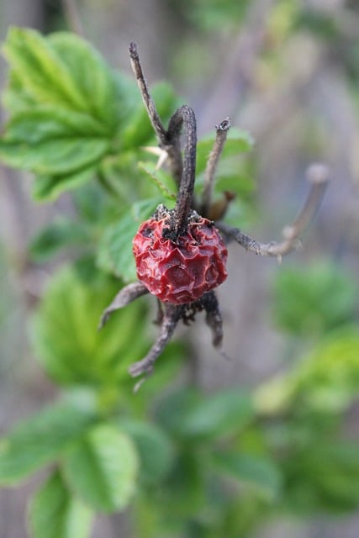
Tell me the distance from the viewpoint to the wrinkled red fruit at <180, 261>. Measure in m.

~0.157 metres.

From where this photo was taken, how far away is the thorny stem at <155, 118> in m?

~0.158 metres.

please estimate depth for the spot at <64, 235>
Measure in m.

~0.225 metres.

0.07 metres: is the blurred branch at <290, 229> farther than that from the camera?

Yes.

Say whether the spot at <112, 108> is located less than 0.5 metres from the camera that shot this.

Yes.

